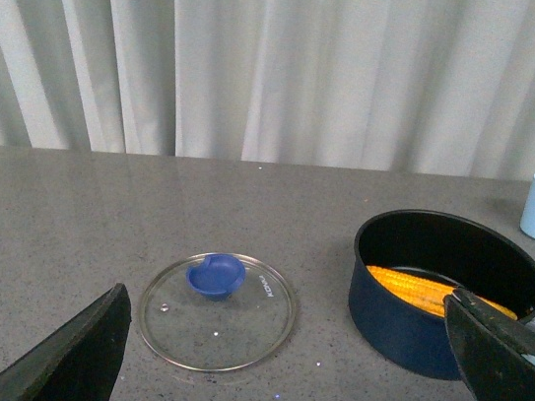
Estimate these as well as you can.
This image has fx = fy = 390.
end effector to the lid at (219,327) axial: 216 millimeters
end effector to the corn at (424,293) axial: 231 millimeters
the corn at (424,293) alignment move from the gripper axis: right by 172 millimeters; down by 197 millimeters
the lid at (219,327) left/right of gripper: left
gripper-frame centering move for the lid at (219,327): left by 38 millimeters; down by 230 millimeters
